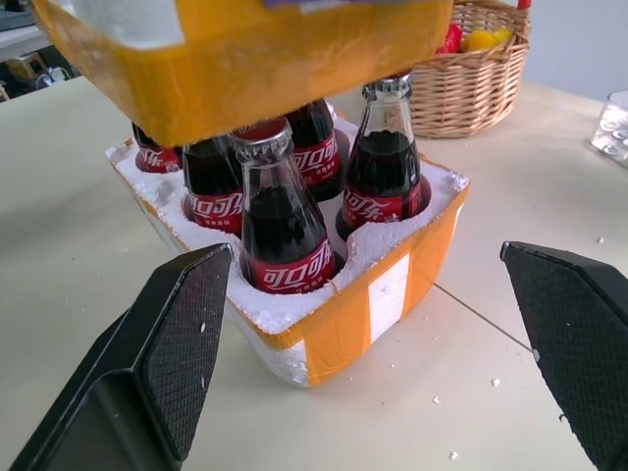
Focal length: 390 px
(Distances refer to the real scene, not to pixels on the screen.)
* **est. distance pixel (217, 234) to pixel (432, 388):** 18 cm.
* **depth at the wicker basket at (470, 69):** 41 cm.
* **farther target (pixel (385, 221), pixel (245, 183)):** Pixel (385, 221).
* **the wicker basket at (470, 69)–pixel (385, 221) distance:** 27 cm.
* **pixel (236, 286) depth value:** 21 cm.
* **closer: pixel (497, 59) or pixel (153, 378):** Pixel (153, 378).
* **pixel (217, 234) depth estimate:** 25 cm.
